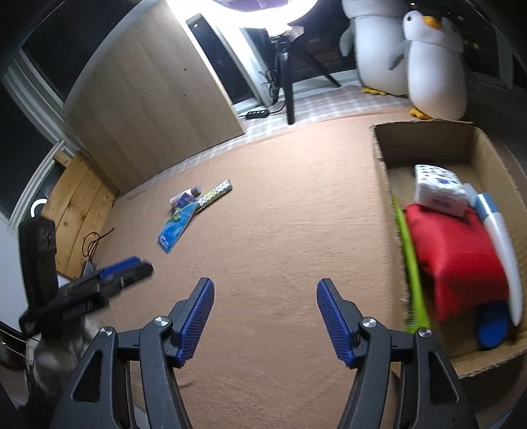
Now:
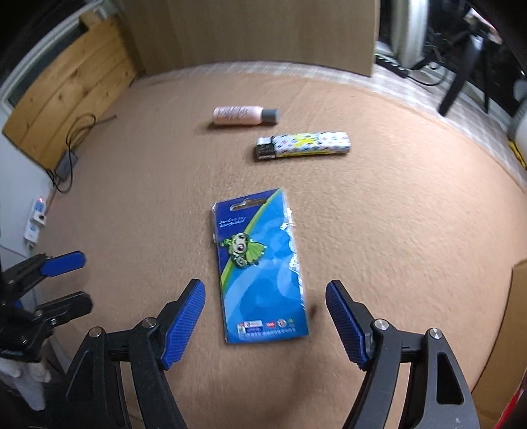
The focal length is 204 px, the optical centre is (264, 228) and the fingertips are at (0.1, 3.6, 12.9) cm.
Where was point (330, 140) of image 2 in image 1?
[221, 187]
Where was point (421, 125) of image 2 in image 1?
[273, 143]
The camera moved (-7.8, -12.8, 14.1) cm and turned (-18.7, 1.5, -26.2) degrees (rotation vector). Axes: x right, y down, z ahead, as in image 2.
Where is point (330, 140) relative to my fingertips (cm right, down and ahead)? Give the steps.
In image 1: (221, 187)
Lens distortion: too large to triangulate
Depth by eye ≈ 16.2 cm
Right of the camera ≈ 5.9 cm
Down from the camera ≈ -7.8 cm
Offset = (right, down, depth) - fingertips = (5.9, -7.8, 16.2) - (0.1, 3.6, 12.9) = (5.8, -11.4, 3.3) cm
Between the fingers? no
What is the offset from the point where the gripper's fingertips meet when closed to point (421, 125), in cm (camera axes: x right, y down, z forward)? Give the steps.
In image 1: (273, 143)
Lens distortion: too large to triangulate
Depth by eye ≈ 16.1 cm
Right of the camera ≈ 18.4 cm
Down from the camera ≈ -12.0 cm
Offset = (right, down, depth) - fingertips = (18.4, -12.0, 16.1) - (0.1, 3.6, 12.9) = (18.3, -15.6, 3.2) cm
Between the fingers? no
